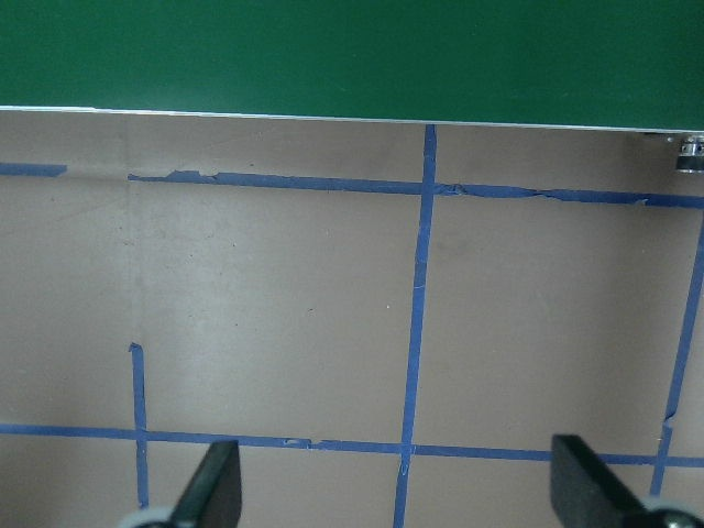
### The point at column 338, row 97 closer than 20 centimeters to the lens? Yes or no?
no

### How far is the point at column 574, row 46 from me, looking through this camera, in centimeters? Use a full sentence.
The estimated depth of the point at column 574, row 46 from the camera is 33.7 centimeters.

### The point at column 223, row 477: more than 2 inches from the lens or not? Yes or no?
yes

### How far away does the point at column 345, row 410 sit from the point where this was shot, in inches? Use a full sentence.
The distance between the lens and the point at column 345, row 410 is 18.4 inches.

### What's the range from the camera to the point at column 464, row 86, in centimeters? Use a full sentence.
The estimated depth of the point at column 464, row 86 from the camera is 34.0 centimeters.

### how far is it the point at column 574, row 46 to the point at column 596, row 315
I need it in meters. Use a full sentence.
A straight line from the point at column 574, row 46 to the point at column 596, row 315 would be 0.228 meters long.

